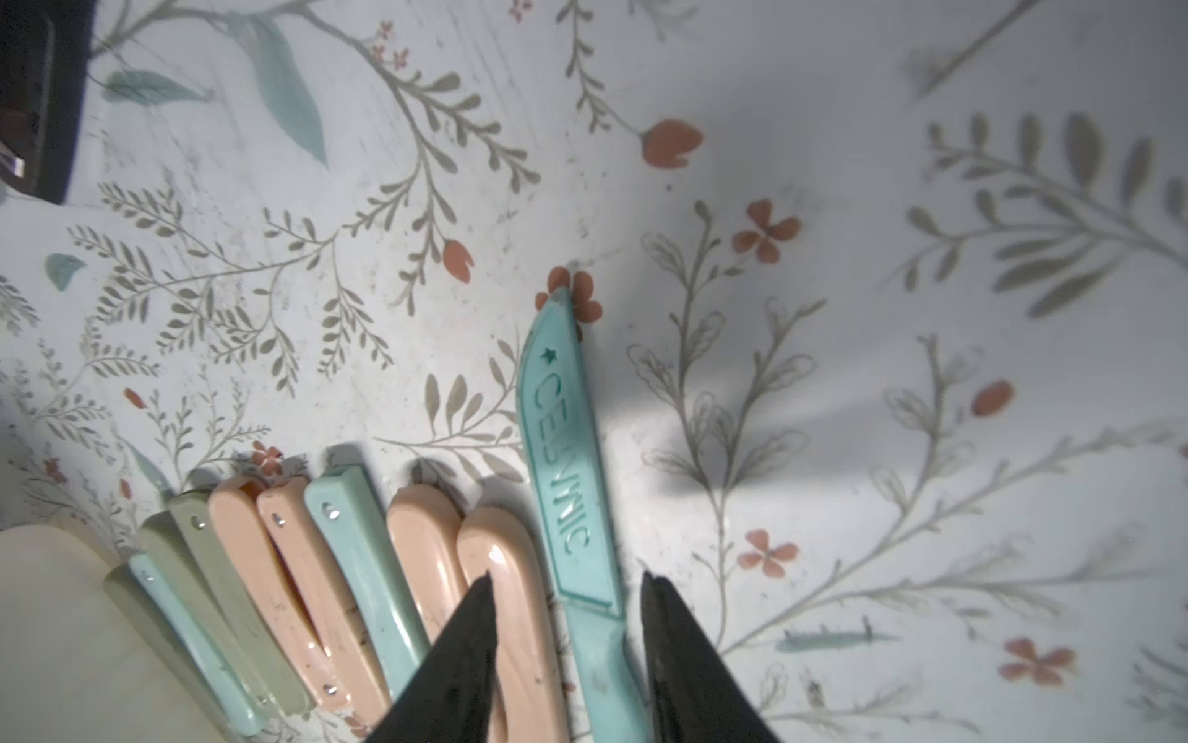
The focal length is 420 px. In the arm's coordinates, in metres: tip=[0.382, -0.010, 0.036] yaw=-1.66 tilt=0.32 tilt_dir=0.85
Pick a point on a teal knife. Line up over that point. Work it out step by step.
Teal knife: pixel (565, 464)
Spot straight below the gripper: (598, 539)
Error right in the image ≈ -0.010 m
Error up in the image ≈ 0.020 m
Image right, in the arm's axes = (cos(yaw), sin(yaw)) = (cos(-1.66), sin(-1.66)) = (-0.089, -0.996)
Image up, in the arm's axes = (-sin(yaw), cos(yaw)) = (0.996, -0.089)
Move = error right × image right + error up × image up = -0.010 × (-0.089, -0.996) + 0.020 × (0.996, -0.089) = (0.021, 0.008) m
New position = tip + move = (0.382, -0.010) + (0.021, 0.008) = (0.403, -0.002) m
Length of the move = √(0.021² + 0.008²) = 0.022 m
Lined up before moving (within 0.02 m)? 0.022 ≥ 0.02, so no
